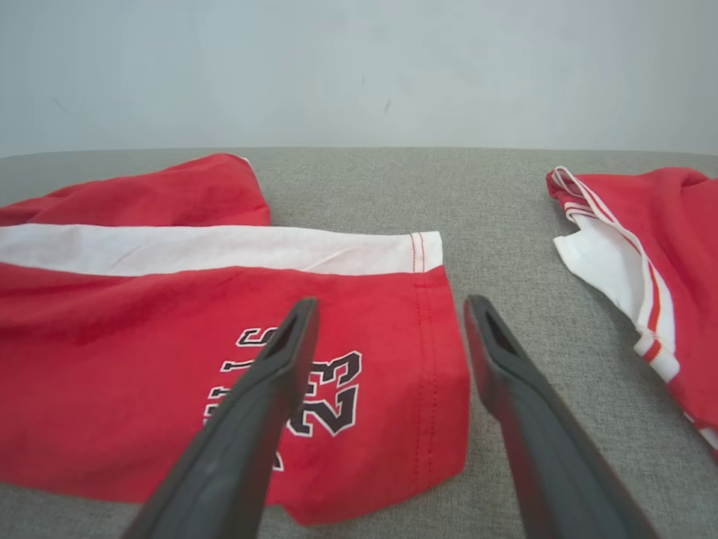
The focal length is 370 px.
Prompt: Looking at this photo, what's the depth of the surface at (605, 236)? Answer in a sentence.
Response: The z-distance from the camera to the surface at (605, 236) is 18.7 centimetres.

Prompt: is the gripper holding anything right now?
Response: no, it looks open and empty

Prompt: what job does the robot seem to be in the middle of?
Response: handling or folding red fabric items

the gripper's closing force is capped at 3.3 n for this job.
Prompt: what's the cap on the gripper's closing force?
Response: the closing force is capped at 3.3 n.

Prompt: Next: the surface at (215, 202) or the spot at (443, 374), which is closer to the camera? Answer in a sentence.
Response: Between the surface at (215, 202) and the spot at (443, 374), the one more in the foreground is the spot at (443, 374).

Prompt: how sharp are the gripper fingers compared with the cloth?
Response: fingers are blurry, cloth is sharper

